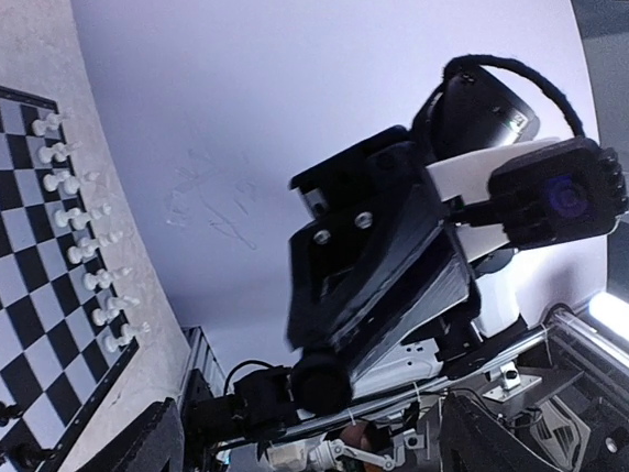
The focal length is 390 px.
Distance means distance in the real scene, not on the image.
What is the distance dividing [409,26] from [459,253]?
55.7cm

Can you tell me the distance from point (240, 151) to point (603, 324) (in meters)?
0.764

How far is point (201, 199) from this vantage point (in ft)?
2.003

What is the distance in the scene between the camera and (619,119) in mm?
1591

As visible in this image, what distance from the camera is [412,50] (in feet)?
1.923

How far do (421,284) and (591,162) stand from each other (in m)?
0.077

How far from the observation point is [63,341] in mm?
249

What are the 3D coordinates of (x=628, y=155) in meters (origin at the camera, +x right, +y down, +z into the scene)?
(1.698, -0.423, 1.586)

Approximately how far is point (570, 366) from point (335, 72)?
769 millimetres

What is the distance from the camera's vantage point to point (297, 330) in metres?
0.118

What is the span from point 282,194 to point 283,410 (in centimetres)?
33.7

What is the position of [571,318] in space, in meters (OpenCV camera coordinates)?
(0.562, 0.182, 0.710)

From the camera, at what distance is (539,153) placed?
0.128 meters

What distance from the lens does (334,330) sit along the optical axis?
118 millimetres

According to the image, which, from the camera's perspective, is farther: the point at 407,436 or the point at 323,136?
the point at 407,436

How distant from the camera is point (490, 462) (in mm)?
65

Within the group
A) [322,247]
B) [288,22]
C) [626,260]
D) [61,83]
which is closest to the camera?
[322,247]

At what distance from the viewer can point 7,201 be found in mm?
224

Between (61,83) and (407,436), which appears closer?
(61,83)

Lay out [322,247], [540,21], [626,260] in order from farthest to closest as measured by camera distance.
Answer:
[626,260], [540,21], [322,247]

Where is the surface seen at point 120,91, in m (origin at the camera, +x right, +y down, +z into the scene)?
(-0.309, -0.230, 0.538)

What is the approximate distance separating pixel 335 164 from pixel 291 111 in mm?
441

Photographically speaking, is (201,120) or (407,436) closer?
(201,120)
